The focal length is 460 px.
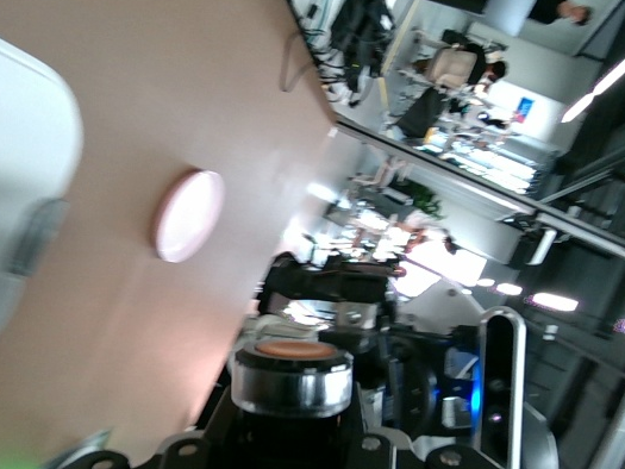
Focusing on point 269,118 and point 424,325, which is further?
point 269,118

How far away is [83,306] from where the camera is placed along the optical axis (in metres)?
0.703

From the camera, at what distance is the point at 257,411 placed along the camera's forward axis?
4.83 inches

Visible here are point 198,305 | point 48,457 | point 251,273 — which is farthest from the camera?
point 251,273

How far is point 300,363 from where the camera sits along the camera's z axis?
12.3cm

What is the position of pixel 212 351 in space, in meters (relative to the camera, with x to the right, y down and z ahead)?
(-0.302, 0.355, 1.401)

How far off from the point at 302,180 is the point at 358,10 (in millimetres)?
533

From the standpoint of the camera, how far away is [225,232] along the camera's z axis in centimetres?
108.0

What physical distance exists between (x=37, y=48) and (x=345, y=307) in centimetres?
38.9

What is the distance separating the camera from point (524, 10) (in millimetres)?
1049

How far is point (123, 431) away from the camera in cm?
104.6

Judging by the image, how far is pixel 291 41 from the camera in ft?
3.096

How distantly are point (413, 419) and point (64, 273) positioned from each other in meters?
0.533

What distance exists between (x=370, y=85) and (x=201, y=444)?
1.422 metres

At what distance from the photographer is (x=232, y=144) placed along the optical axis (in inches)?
35.94

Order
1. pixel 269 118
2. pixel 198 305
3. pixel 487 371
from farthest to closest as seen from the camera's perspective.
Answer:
pixel 198 305 → pixel 269 118 → pixel 487 371

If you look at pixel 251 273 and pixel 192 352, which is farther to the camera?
pixel 251 273

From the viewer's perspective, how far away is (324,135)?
4.771 ft

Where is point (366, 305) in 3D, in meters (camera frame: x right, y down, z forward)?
(0.038, 0.051, 0.330)

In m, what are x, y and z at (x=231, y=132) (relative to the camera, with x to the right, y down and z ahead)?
(-0.155, -0.195, 0.887)

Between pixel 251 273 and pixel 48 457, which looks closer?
pixel 48 457

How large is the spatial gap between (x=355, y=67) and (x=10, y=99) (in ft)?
3.630

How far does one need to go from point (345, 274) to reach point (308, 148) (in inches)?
41.35
